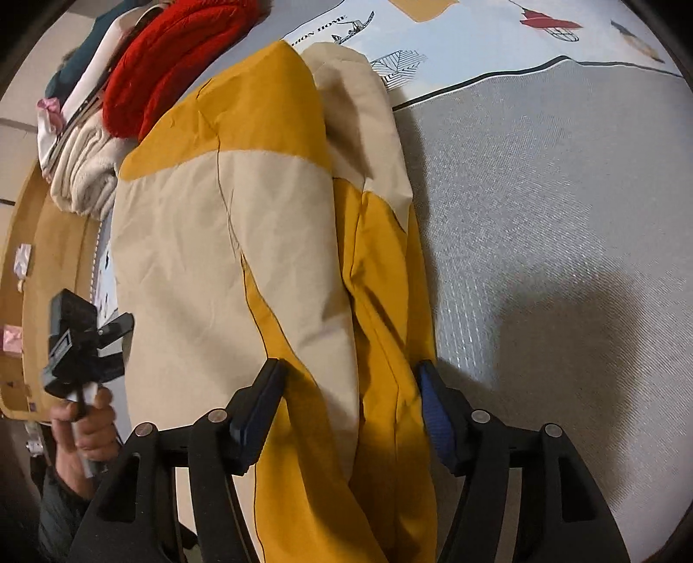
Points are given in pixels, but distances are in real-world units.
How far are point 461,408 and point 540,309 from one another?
0.162 ft

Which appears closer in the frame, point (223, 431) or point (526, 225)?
point (223, 431)

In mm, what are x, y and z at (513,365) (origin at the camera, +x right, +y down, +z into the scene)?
(65, 28, 88)

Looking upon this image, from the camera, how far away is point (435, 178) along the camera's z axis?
113mm

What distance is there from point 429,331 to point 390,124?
0.334ft

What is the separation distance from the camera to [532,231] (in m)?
0.09

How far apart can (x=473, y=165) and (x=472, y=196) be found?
0.02 meters

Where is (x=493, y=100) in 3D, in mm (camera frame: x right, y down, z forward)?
(77, -102, 98)

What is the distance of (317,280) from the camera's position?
109mm

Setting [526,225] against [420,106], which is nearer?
[526,225]

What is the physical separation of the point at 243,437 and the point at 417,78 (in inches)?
7.93

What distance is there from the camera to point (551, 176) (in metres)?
0.08

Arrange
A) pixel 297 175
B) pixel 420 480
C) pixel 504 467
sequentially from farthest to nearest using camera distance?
1. pixel 297 175
2. pixel 420 480
3. pixel 504 467

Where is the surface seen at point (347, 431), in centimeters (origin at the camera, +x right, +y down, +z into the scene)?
(0.0, 5.7, 9.9)

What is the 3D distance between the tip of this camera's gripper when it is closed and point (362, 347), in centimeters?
2.5

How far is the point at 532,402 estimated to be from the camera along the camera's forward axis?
8.1cm

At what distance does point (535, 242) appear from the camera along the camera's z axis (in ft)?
0.28

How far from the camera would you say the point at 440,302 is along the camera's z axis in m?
0.11

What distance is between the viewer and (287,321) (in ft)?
0.36

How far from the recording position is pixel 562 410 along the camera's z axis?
72 millimetres

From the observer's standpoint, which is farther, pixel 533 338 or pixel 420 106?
pixel 420 106

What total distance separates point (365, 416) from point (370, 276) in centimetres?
5.7

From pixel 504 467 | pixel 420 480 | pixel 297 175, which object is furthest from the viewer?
pixel 297 175

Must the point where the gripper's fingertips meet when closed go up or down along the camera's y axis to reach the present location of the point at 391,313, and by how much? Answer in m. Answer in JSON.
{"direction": "up", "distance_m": 0.029}

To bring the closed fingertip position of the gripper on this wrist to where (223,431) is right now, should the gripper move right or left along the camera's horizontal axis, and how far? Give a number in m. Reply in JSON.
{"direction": "left", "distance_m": 0.040}

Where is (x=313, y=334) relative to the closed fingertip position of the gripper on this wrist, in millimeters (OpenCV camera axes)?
(-15, -20, -21)

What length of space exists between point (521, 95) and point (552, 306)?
0.11 metres
